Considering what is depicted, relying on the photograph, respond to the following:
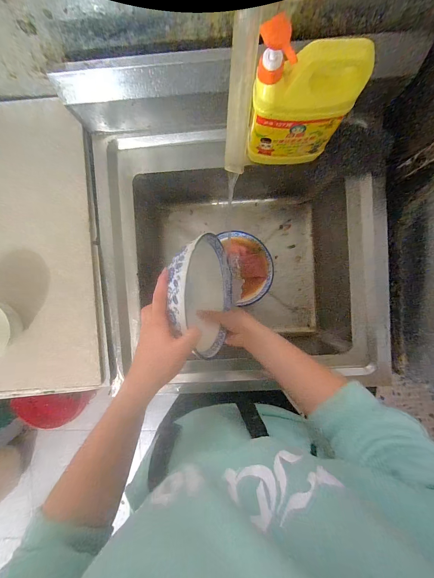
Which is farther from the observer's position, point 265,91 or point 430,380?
point 430,380

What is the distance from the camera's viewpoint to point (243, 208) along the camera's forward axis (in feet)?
2.46

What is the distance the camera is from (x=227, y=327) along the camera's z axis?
49.7 centimetres

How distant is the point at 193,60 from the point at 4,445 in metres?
1.72

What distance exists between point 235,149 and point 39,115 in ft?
1.69

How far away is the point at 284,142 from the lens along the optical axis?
1.448ft

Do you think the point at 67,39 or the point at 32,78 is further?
the point at 32,78

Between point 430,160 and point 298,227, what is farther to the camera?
point 298,227

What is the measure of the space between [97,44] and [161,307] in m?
0.45

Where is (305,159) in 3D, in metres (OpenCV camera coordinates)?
(0.172, -0.251, 0.493)

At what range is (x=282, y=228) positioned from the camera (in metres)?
0.74

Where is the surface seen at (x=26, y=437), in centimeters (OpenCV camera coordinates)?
(-101.0, 78.5, 135.3)

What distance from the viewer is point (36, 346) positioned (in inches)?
20.90

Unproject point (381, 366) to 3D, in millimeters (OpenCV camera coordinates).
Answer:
(341, 160, 527)

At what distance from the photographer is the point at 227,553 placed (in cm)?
15.8

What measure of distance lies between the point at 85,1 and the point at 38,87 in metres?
0.23

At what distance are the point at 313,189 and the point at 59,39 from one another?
0.59m

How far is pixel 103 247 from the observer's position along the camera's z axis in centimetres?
54.7

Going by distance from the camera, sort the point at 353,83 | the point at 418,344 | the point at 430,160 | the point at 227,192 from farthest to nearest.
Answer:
the point at 227,192 → the point at 418,344 → the point at 430,160 → the point at 353,83

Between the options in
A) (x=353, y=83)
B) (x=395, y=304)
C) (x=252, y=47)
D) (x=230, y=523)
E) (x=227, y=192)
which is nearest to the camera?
(x=230, y=523)

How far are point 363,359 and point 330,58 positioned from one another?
19.72 inches

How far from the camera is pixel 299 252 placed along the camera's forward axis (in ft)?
2.45

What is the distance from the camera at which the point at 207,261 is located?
495 millimetres
